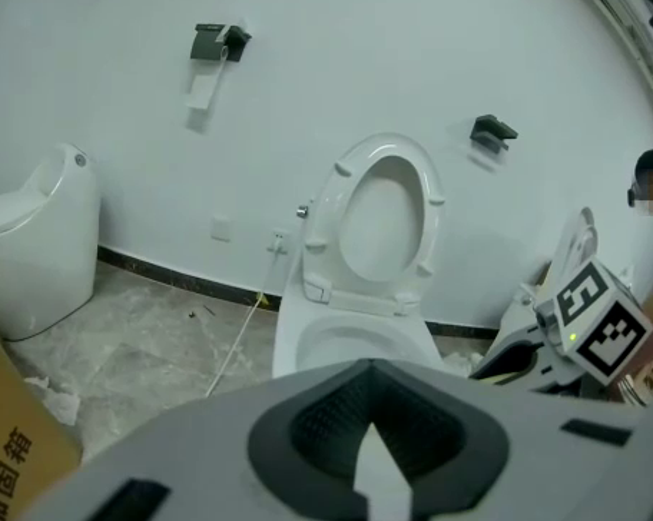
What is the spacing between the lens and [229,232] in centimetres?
90.7

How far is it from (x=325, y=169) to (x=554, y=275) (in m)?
1.055

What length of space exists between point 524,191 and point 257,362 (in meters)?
1.441

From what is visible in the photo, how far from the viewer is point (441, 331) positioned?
1093 millimetres

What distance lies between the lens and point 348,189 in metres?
0.481

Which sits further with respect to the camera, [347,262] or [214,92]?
[214,92]

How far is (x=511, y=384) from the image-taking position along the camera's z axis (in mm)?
145

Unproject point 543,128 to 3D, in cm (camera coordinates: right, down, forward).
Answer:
(103.2, -67.3, 62.2)

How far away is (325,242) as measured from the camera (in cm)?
50.5

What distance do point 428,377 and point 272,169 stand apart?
86.0cm

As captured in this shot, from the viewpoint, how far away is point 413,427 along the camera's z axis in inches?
2.75

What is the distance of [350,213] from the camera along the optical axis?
1.779 ft

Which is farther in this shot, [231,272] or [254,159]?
[231,272]

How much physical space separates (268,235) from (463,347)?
3.917ft

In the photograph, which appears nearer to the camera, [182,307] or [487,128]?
[487,128]

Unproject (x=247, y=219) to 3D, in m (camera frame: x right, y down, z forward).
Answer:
(-0.328, -0.164, 0.883)

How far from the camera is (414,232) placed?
527mm
